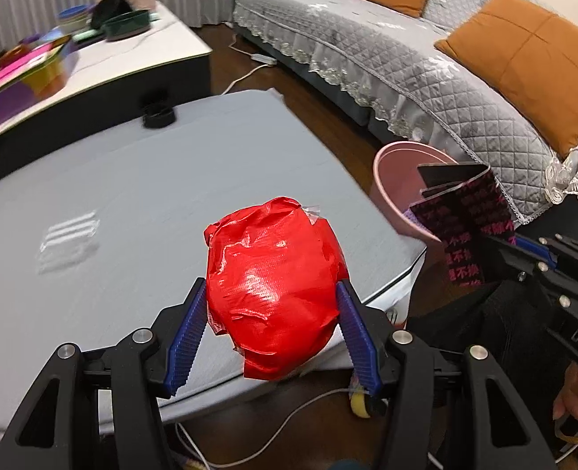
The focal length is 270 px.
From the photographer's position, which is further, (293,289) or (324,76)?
(324,76)

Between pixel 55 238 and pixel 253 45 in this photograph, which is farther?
pixel 253 45

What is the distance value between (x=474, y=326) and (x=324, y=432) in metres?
0.35

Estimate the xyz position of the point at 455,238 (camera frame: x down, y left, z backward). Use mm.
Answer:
(4, -97, -137)

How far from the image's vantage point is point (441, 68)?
20.13 inches

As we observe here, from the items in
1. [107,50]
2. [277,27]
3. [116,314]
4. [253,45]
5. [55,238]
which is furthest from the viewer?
[253,45]

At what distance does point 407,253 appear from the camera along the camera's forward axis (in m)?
0.33

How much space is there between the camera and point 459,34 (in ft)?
1.64

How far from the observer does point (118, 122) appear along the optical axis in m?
0.41

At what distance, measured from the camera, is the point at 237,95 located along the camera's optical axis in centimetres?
48.6

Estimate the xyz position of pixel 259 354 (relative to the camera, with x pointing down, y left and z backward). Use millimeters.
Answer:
(46, 11, -98)

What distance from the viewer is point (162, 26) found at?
20.61 inches

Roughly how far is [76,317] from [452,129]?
813 millimetres

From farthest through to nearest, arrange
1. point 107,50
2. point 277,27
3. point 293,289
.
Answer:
point 277,27, point 107,50, point 293,289

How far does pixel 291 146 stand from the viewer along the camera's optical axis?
16.23 inches

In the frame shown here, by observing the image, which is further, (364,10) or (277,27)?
(277,27)

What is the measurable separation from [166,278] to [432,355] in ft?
0.90

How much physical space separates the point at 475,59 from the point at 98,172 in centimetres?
86.9

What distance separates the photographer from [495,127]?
17.78 inches

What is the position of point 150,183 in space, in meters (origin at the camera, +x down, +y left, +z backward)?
(-0.070, 0.196, -0.346)

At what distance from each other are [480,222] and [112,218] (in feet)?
1.26

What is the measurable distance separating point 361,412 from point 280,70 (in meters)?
1.43

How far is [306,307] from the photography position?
0.10 m
